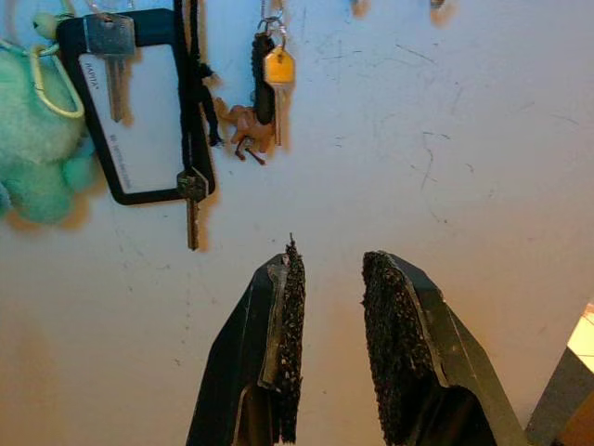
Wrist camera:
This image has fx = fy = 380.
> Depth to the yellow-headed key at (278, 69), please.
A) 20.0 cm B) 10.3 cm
A
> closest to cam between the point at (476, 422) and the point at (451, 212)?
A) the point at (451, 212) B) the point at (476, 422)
B
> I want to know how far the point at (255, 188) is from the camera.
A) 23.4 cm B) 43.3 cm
A
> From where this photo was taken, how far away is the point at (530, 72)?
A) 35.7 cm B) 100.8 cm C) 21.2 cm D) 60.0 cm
C
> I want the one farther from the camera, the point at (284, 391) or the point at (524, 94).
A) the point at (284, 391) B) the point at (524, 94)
B
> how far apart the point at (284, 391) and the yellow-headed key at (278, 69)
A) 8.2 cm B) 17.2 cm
B
